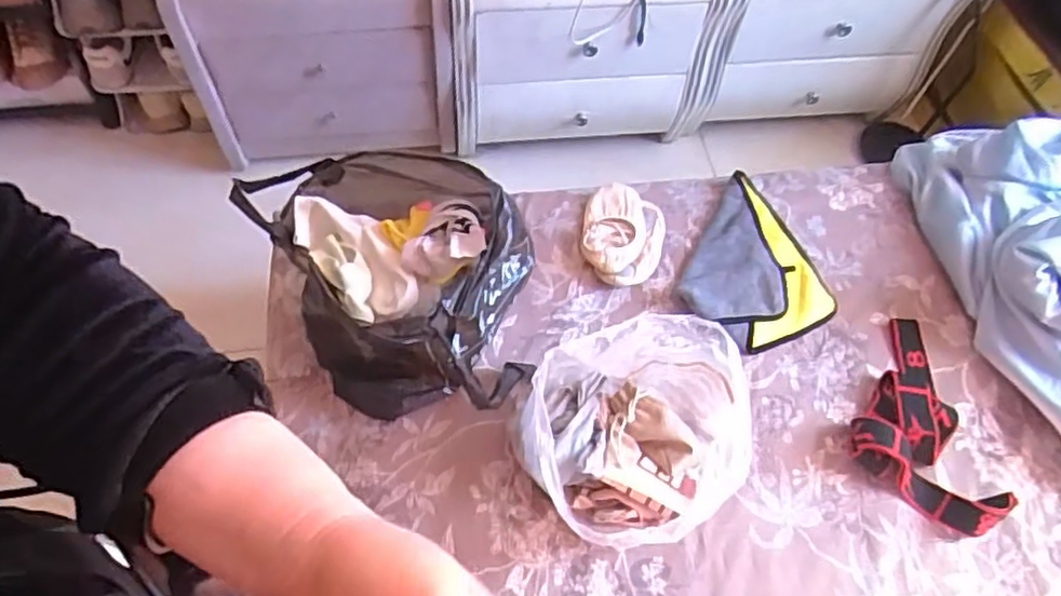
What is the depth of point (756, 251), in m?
0.956
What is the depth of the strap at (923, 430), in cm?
85.7
